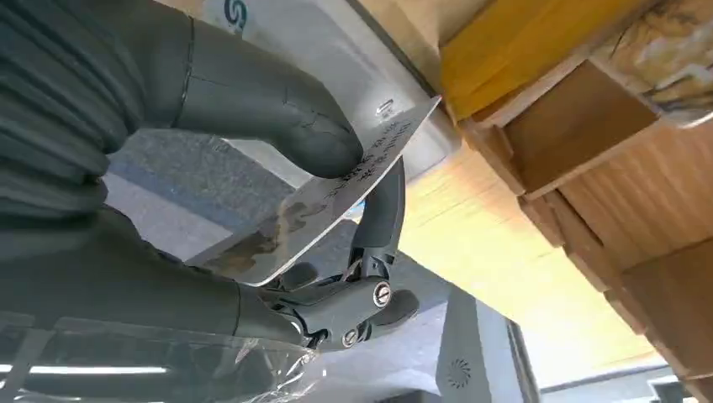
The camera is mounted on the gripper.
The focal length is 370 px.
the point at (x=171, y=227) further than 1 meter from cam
yes

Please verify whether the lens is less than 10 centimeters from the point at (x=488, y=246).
no

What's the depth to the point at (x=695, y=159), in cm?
The depth is 15 centimeters.

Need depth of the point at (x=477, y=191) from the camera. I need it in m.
It's 0.24 meters away.

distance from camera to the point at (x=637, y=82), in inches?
Roughly 3 inches from the viewpoint.

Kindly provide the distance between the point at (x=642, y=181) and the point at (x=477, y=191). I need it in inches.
About 4 inches, straight-line.

